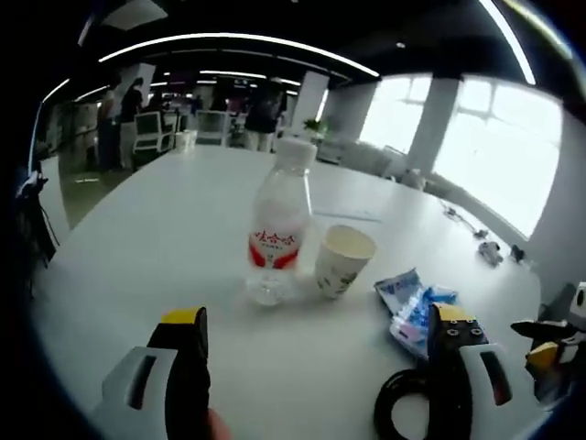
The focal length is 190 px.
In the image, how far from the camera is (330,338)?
193 millimetres

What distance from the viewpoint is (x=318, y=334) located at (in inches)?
7.66

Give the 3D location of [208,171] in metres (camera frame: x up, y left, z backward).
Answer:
(0.166, 0.316, -0.515)

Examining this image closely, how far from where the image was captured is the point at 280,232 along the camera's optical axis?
6.25 inches

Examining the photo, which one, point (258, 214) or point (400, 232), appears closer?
point (258, 214)

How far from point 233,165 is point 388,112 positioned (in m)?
3.90

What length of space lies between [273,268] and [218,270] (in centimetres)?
10.6

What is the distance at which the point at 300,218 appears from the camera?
6.48 inches

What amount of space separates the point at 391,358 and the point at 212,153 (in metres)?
0.87

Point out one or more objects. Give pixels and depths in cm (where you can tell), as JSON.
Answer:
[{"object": "bottle", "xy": [276, 228], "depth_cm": 15.6}, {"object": "white table", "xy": [165, 228], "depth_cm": 26.0}, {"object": "paper cup", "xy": [342, 260], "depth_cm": 20.3}, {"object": "blue tissue packs", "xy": [412, 307], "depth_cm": 23.3}, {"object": "black cable", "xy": [403, 413]}]

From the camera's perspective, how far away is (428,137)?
2.40 meters

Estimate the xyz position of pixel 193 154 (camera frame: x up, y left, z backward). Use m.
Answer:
(0.292, 0.481, -0.644)

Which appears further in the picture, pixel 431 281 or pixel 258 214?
pixel 431 281

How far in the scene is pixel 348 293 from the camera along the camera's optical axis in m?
0.26

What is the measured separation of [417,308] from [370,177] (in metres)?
0.95

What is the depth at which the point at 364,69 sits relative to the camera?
9.865ft

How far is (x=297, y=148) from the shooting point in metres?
0.14

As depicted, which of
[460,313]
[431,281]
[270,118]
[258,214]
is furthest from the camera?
[270,118]
